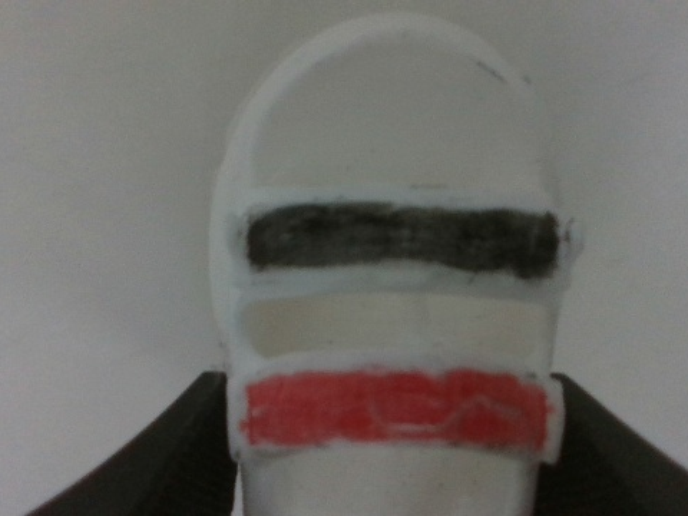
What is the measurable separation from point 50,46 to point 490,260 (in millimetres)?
87

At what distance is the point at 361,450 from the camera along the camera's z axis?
8.1 centimetres

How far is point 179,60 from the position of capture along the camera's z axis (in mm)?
119

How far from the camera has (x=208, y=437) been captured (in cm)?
10.3

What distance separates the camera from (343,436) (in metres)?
0.081

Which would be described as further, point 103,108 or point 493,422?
point 103,108

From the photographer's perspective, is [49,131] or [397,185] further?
[49,131]

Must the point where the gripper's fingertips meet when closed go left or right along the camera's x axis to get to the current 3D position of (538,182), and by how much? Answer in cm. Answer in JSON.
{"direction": "right", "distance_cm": 3.2}

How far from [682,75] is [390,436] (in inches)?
3.53

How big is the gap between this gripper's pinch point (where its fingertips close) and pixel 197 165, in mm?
61

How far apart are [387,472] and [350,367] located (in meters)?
0.014

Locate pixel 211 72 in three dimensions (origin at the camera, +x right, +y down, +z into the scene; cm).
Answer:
(-2.5, -3.4, 12.0)

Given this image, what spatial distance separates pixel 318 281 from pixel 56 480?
89mm

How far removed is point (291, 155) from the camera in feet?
0.293

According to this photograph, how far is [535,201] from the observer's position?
0.094 meters

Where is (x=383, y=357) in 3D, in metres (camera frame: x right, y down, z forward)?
(0.005, 0.012, 0.081)

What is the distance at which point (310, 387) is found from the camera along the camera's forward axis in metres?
0.082

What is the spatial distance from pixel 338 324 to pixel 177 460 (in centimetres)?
3.0

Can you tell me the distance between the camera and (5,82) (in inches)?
4.63

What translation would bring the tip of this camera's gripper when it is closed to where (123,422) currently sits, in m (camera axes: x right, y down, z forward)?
(-0.051, 0.002, 0.016)

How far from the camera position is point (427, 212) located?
83 mm

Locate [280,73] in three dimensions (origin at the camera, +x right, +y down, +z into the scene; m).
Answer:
(-0.011, -0.031, 0.108)

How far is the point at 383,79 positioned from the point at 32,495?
0.114 meters
